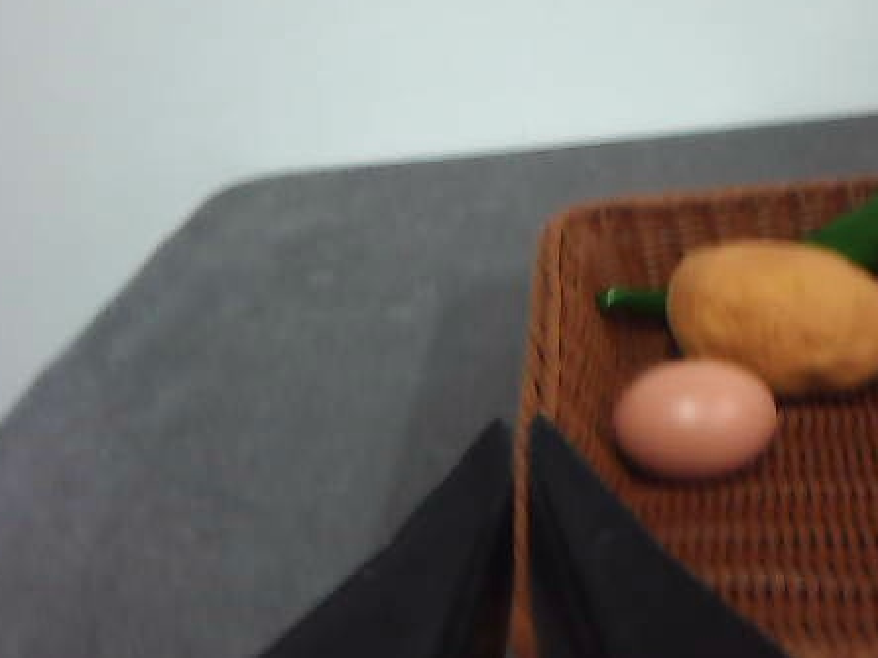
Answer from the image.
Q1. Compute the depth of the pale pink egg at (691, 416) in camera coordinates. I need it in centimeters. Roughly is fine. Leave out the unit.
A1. 32

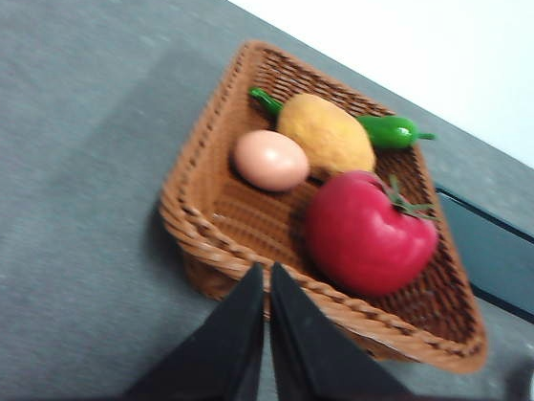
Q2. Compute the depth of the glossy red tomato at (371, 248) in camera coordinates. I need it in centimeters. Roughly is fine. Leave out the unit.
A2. 25

